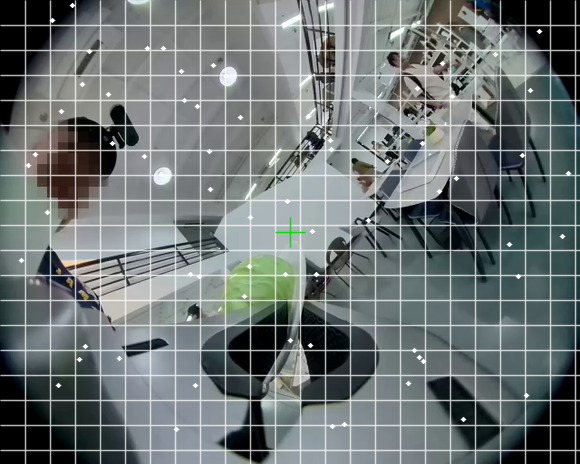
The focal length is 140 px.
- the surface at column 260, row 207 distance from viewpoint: 12.7 ft.
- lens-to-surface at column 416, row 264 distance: 3.7 ft.
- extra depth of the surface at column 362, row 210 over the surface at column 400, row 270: 6.0 ft.
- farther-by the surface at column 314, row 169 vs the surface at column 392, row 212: 4.9 ft.
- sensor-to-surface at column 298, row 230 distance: 11.5 ft.
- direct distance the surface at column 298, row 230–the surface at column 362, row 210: 5.6 ft.
